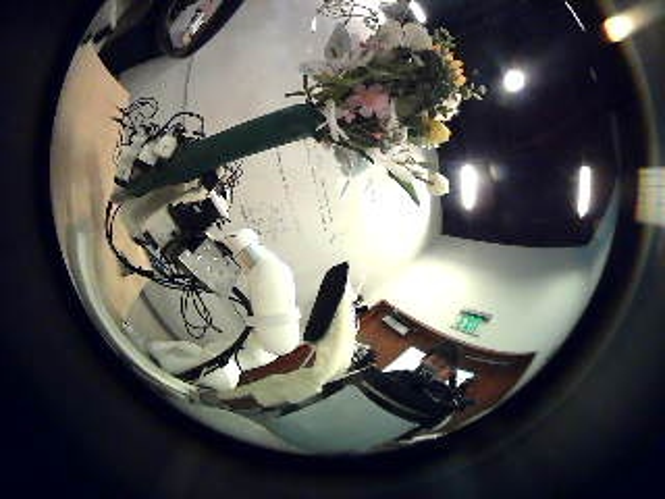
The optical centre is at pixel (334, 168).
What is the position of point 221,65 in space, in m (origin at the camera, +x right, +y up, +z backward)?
(-0.838, 0.763, -0.853)

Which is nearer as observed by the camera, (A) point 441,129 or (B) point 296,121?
(B) point 296,121

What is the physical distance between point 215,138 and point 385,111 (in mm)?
163

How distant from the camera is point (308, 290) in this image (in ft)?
3.514

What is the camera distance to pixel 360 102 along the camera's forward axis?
14.7 centimetres

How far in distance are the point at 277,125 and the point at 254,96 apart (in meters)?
1.112

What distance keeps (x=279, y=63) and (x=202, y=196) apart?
1.340 meters

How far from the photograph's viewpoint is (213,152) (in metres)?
0.110

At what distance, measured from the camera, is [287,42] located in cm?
111.0

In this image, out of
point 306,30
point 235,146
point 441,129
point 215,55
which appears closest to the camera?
point 235,146

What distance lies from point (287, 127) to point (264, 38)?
1485 mm

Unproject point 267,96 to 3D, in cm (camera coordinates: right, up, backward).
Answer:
(-49.6, 52.8, -103.3)

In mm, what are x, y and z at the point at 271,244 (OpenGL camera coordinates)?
(-442, -525, -981)

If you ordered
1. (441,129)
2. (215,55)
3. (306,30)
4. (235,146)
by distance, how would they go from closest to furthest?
(235,146) < (441,129) < (215,55) < (306,30)

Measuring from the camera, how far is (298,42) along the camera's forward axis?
1158 mm

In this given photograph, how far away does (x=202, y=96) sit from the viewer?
802 millimetres

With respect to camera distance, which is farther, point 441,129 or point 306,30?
point 306,30

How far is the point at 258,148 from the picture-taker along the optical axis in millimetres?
131

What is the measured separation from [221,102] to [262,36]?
70.8 cm

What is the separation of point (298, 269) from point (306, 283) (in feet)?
0.546

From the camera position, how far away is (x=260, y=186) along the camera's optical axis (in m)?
0.986

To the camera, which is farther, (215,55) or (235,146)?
(215,55)

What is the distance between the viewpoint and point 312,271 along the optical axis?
110.6 centimetres
